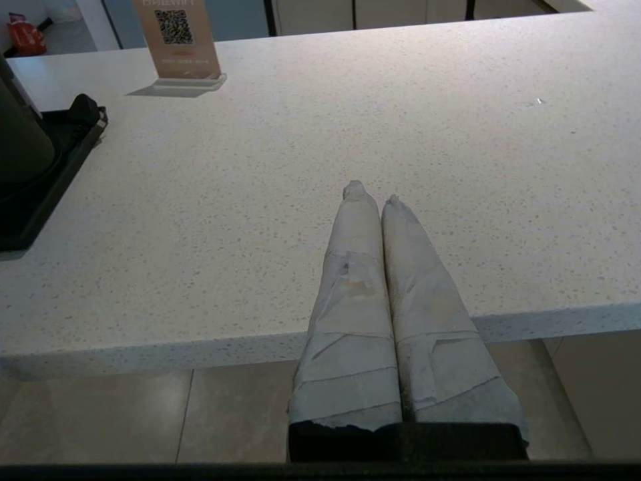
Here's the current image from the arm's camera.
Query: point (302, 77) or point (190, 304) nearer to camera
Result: Point (190, 304)
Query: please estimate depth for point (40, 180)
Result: 45.2 centimetres
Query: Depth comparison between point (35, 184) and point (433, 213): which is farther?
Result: Point (35, 184)
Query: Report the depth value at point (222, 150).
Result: 49.2 centimetres
